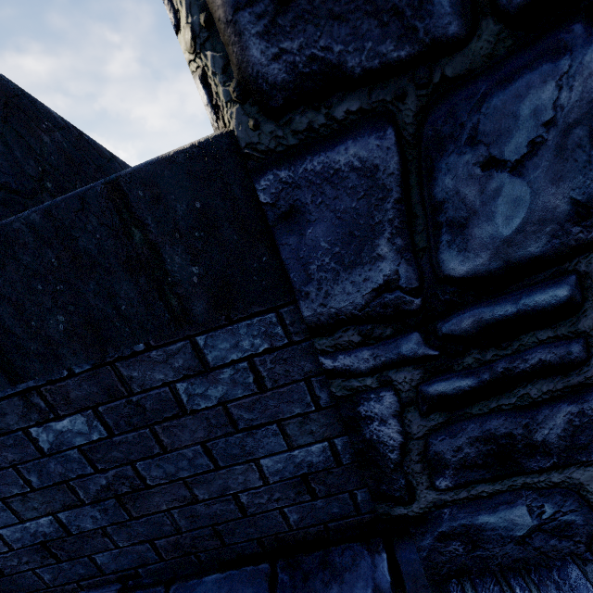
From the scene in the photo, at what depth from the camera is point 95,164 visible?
208 centimetres

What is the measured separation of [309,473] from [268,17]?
154cm

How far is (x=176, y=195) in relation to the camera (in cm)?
91

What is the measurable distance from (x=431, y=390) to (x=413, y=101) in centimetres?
93

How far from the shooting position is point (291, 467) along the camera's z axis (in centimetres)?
125

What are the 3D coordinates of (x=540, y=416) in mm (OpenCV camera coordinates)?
(912, 448, 1107)

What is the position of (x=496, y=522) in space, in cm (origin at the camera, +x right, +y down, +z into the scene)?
(87, 98, 129)

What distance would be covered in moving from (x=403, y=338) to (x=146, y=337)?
90 centimetres

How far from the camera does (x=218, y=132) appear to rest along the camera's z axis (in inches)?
33.9

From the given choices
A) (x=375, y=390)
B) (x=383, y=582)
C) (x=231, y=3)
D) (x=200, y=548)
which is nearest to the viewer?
(x=231, y=3)

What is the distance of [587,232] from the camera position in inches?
35.2

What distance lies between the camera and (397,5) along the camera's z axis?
0.73 m

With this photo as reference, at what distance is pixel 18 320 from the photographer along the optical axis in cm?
104

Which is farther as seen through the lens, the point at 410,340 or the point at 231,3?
the point at 410,340

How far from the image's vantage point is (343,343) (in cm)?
103

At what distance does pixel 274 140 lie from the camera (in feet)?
2.72

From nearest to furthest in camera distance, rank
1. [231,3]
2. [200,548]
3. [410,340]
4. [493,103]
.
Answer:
1. [231,3]
2. [493,103]
3. [410,340]
4. [200,548]

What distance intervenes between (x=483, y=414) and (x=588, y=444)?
45 centimetres

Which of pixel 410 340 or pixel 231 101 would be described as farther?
pixel 410 340

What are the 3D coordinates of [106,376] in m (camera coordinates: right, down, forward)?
(-0.72, 0.30, 1.12)

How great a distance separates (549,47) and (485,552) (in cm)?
191

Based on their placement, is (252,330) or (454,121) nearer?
(454,121)

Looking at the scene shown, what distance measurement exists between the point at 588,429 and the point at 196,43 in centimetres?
184
